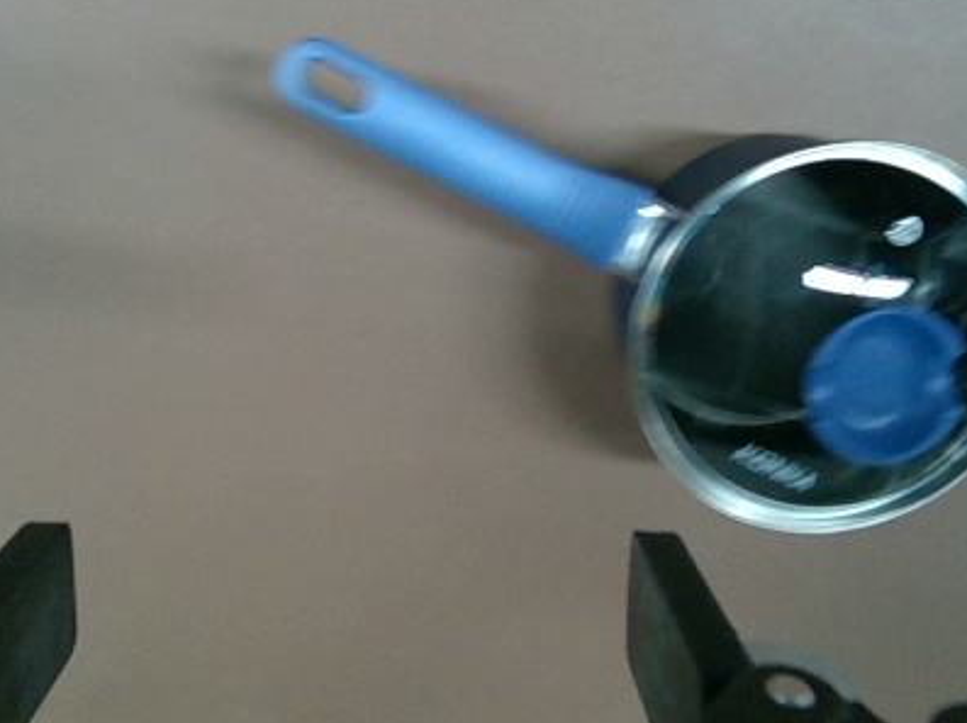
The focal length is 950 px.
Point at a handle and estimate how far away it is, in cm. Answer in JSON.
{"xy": [602, 217], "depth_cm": 38.3}
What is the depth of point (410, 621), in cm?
51.3
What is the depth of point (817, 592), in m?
0.507
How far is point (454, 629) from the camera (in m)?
0.514
